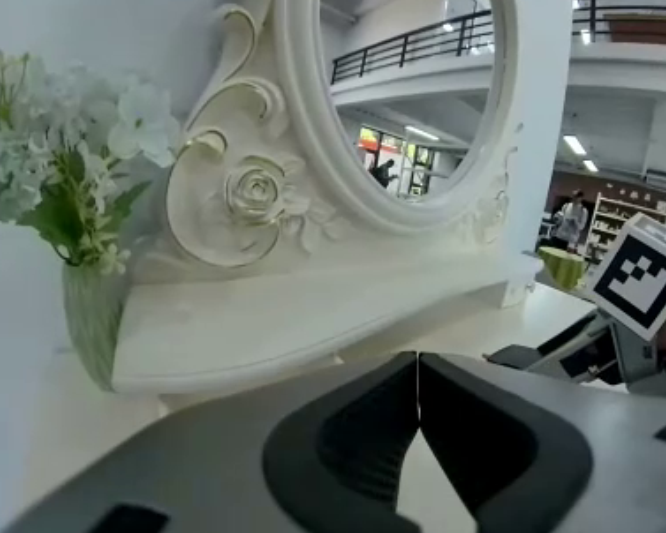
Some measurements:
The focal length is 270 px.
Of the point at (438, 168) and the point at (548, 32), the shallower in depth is the point at (548, 32).
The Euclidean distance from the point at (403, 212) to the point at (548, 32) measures 83 centimeters.
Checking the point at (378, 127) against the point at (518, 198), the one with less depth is the point at (518, 198).
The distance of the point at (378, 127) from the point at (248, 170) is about 491 centimeters.
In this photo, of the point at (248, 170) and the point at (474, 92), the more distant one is the point at (474, 92).
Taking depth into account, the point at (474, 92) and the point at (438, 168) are 145 centimeters apart.
